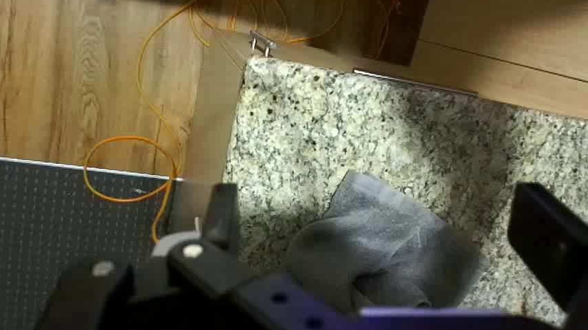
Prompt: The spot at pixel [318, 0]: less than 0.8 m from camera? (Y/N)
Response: N

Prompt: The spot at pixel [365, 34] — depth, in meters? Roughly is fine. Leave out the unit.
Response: 1.5

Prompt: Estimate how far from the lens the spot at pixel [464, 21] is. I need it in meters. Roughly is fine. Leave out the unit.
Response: 1.3

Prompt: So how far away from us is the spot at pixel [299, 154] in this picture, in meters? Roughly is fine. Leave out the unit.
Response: 0.6

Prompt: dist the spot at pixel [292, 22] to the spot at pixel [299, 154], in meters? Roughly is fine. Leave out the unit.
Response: 0.9

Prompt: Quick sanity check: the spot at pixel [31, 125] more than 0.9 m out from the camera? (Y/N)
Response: Y

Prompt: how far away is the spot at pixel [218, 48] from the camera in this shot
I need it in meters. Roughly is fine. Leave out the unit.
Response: 1.1

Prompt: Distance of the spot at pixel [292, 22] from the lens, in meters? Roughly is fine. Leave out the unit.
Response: 1.5

